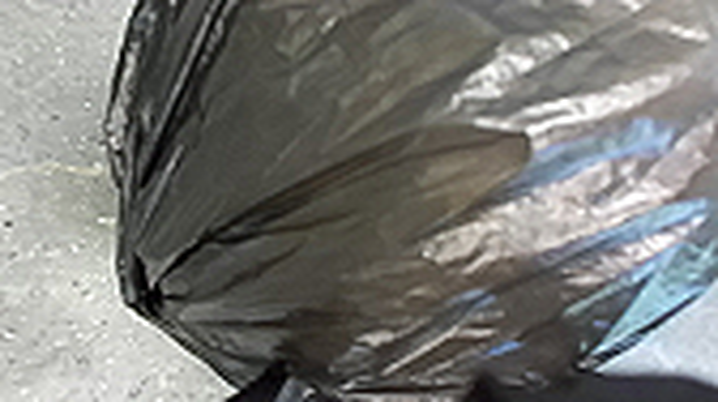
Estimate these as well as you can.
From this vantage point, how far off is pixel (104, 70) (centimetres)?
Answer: I'd say 23.8 centimetres.
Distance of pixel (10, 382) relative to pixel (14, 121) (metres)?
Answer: Just about 0.153 metres.
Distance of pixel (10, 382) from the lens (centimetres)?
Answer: I'd estimate 22.9 centimetres.
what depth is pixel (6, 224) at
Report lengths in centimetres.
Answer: 22.4 centimetres from the camera.
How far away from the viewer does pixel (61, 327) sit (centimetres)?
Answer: Roughly 23.8 centimetres.
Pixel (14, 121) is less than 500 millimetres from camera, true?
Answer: yes
